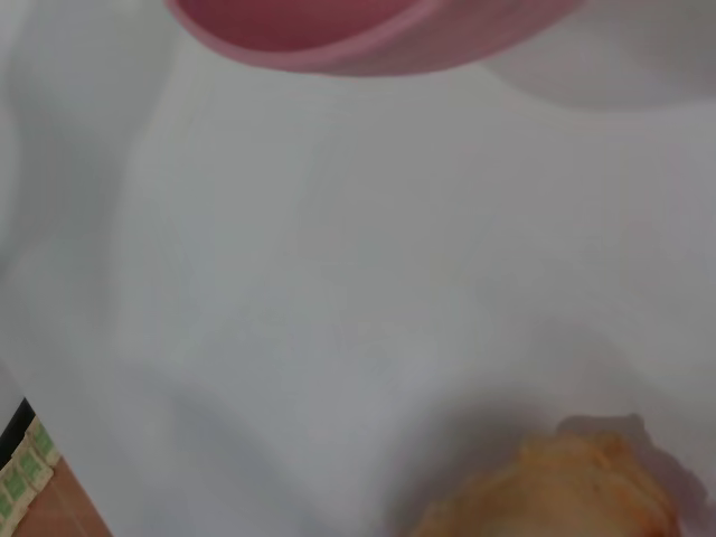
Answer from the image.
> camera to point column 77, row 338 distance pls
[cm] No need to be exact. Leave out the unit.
33
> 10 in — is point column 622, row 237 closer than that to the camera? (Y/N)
Y
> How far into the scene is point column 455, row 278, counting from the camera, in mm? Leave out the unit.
236
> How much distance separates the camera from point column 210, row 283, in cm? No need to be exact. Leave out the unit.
29
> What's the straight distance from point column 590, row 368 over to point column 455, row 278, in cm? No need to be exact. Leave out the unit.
5
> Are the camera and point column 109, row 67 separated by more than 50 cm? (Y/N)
N
